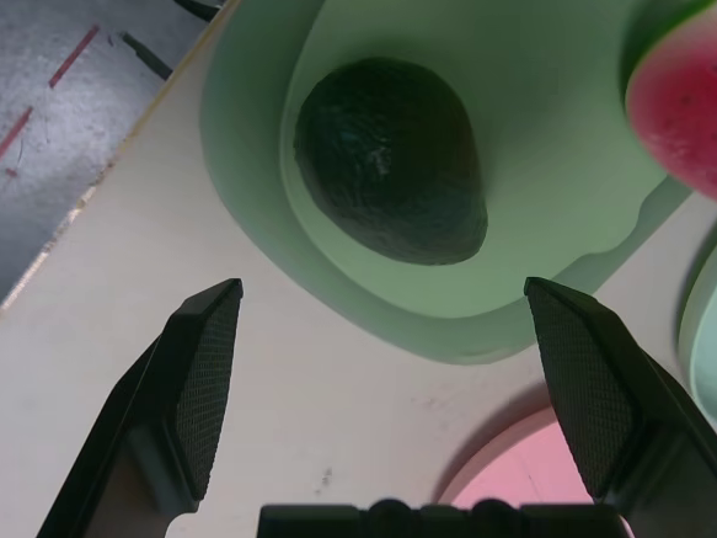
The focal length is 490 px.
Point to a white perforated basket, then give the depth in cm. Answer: White perforated basket not visible.
